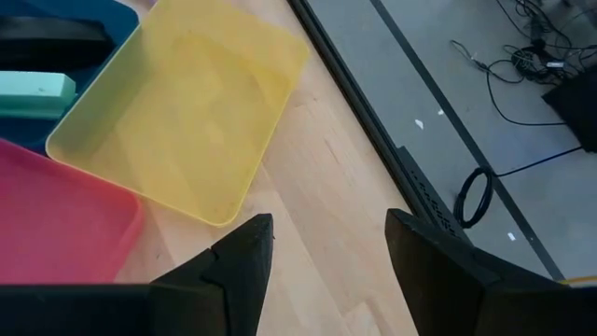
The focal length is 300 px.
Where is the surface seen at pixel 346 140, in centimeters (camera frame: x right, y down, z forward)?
(6.6, -4.1, 42.6)

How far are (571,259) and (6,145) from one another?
210.0 cm

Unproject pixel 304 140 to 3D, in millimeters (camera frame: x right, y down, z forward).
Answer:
(6, -39, 411)

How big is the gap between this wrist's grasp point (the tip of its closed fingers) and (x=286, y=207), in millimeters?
269

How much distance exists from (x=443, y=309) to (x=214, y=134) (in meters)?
0.351

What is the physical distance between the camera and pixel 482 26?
1.927 m

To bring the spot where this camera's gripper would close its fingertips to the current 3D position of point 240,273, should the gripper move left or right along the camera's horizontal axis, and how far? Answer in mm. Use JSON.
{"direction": "left", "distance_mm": 24}

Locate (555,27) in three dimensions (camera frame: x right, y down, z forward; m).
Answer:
(1.740, -0.966, 2.031)

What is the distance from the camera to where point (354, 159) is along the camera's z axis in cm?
42.0

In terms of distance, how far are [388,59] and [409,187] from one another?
141.7 centimetres

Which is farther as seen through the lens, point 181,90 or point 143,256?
point 181,90

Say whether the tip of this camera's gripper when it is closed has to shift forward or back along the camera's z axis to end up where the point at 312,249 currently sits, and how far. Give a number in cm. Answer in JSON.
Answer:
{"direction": "forward", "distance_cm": 25.7}

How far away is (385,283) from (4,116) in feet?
1.556

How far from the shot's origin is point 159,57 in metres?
0.389

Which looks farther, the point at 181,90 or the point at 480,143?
the point at 480,143

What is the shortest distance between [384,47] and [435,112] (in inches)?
17.91

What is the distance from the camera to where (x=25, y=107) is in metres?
0.309

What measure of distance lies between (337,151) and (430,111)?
1.363m

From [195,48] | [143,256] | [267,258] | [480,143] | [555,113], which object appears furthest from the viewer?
[555,113]

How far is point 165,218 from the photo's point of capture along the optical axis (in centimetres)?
33.6

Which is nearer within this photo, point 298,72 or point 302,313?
point 302,313

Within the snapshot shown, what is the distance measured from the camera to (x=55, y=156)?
0.281 metres

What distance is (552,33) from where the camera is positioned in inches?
79.16

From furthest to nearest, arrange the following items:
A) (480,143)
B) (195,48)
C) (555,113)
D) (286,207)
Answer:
1. (555,113)
2. (480,143)
3. (195,48)
4. (286,207)

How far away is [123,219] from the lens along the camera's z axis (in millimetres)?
324

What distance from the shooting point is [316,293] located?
35.1 centimetres

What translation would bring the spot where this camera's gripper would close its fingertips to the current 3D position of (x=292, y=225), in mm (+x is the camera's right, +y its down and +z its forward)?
(-20, 50, 260)
